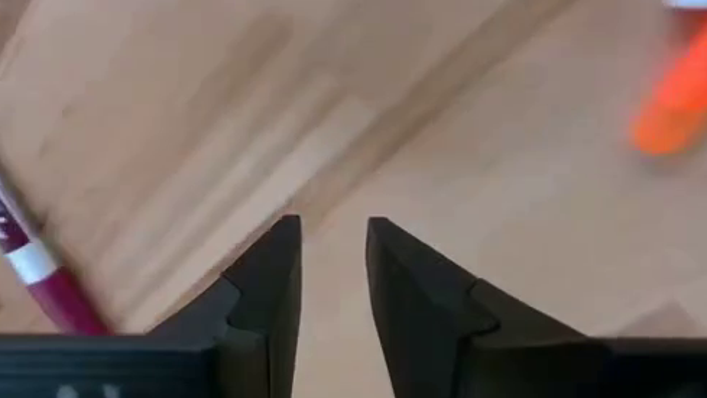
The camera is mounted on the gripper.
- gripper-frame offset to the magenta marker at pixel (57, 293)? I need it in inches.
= left 3.7, down 1.7, forward 1.6
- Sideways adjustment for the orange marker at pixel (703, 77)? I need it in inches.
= right 3.0
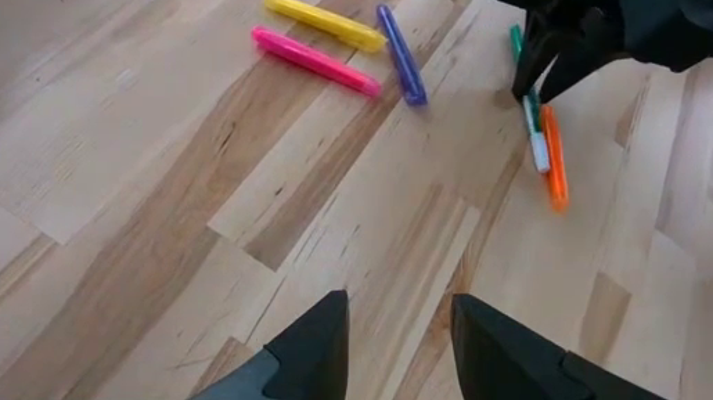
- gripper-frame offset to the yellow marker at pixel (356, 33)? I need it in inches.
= left 0.7, up 3.3, forward 9.6
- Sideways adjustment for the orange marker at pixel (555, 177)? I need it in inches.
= right 5.0
